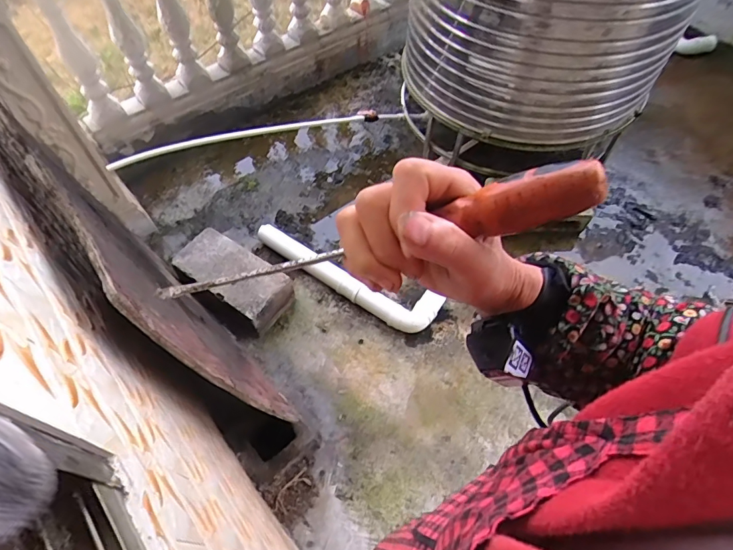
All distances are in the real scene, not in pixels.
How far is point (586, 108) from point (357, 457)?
1.334 meters

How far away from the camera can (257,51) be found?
78.65 inches

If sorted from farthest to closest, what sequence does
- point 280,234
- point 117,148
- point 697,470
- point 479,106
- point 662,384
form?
point 117,148
point 280,234
point 479,106
point 662,384
point 697,470

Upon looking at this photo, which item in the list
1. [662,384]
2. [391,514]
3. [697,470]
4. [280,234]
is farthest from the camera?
[280,234]

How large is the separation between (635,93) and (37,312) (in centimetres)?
175.4

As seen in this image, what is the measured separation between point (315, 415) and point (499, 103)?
1177mm

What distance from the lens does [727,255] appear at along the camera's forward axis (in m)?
1.703

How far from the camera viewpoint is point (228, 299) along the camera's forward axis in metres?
1.459

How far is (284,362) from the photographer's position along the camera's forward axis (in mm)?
1514

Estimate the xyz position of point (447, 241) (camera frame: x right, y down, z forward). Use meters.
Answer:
(0.040, -0.016, 0.223)

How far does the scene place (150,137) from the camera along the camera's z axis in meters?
1.931

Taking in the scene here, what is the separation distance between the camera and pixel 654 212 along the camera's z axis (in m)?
1.776

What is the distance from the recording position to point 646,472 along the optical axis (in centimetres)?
17.9

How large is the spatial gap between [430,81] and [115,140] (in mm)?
1301

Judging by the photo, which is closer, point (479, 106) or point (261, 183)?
point (479, 106)

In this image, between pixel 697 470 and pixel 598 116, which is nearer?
pixel 697 470

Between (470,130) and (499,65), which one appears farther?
(470,130)

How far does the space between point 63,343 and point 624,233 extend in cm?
182.2

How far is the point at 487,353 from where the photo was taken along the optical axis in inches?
11.94

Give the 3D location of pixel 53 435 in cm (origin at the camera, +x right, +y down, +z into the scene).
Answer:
(-23.0, 11.8, 33.0)

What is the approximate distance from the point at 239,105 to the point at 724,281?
6.907ft

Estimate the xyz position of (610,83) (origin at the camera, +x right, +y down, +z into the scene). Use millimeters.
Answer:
(755, -590, 1387)

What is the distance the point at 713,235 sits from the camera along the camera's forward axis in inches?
68.39
